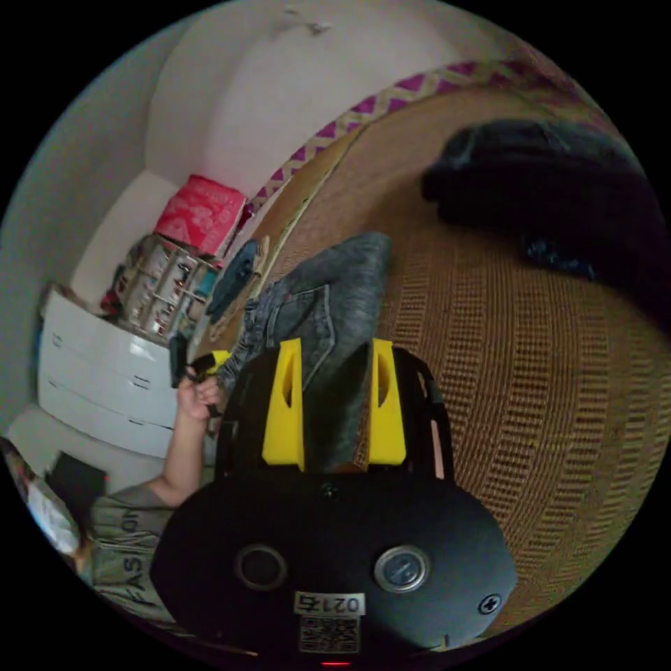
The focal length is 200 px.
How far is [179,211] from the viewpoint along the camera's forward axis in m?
1.86

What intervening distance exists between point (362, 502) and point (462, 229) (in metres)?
0.26

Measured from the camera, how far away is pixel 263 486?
4.7 cm

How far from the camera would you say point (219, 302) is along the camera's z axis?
742 mm

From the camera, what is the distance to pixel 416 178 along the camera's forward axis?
282 mm

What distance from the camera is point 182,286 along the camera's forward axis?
7.887ft

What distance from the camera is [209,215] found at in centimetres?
208.2

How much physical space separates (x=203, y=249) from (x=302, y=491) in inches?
120.28

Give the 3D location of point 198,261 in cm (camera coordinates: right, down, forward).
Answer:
(-208.5, -119.5, 239.7)

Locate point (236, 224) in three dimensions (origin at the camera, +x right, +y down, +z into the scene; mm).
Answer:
(-1432, -1634, 2299)

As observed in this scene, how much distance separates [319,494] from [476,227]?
267 millimetres

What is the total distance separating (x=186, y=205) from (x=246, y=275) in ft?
8.94

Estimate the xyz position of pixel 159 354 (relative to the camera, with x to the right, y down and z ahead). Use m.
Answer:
(-2.083, 0.157, 1.756)

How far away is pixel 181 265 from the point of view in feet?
7.55

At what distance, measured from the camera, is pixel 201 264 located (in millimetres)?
2462

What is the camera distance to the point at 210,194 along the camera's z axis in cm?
200.8
